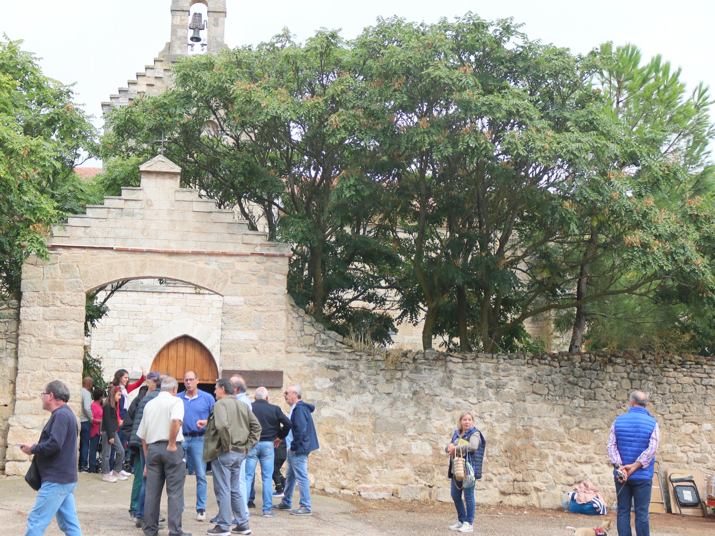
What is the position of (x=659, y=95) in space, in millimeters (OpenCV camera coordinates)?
(5476, -3125, 15941)

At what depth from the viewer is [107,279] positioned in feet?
42.8

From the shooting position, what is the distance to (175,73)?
48.6 ft

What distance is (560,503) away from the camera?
1431 cm

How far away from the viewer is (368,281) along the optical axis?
15.3 metres

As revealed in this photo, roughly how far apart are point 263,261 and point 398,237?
2790 millimetres

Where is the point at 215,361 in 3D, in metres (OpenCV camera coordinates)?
(-3.63, 2.39, 22.41)

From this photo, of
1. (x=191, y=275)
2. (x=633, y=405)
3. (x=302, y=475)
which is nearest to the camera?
(x=633, y=405)

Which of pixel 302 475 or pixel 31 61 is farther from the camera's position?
pixel 31 61

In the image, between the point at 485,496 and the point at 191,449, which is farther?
the point at 485,496

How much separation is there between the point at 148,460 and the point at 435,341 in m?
13.9

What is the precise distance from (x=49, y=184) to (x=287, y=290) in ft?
13.8

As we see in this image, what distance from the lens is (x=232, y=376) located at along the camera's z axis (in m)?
12.4

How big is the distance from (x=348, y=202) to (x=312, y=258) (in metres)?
1.54

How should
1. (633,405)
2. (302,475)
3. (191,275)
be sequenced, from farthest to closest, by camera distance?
(191,275), (302,475), (633,405)

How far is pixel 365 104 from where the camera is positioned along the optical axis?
13.1m

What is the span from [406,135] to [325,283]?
3350 mm

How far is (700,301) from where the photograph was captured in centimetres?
1502

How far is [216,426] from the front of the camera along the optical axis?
887 centimetres

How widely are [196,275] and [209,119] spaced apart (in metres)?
3.09

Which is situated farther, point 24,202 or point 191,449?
point 24,202

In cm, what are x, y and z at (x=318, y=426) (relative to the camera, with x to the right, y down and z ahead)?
(-61, 246, 1360)

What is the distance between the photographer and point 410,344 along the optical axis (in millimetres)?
23839
